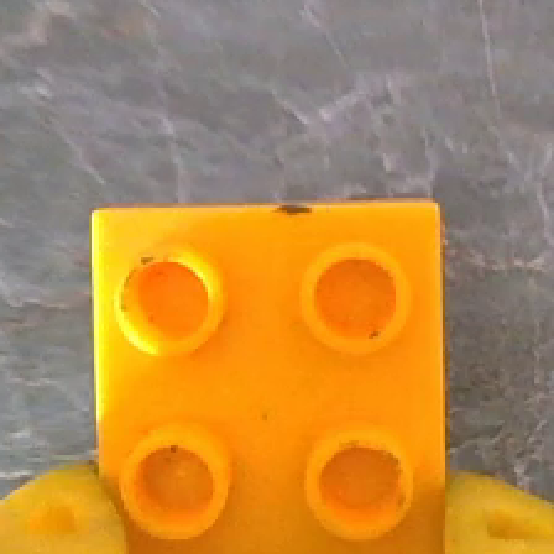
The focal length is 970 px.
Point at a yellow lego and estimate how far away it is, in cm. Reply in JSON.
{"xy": [268, 335], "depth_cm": 8.5}
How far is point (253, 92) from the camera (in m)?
0.13
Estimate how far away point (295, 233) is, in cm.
8.4
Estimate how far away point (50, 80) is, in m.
0.14
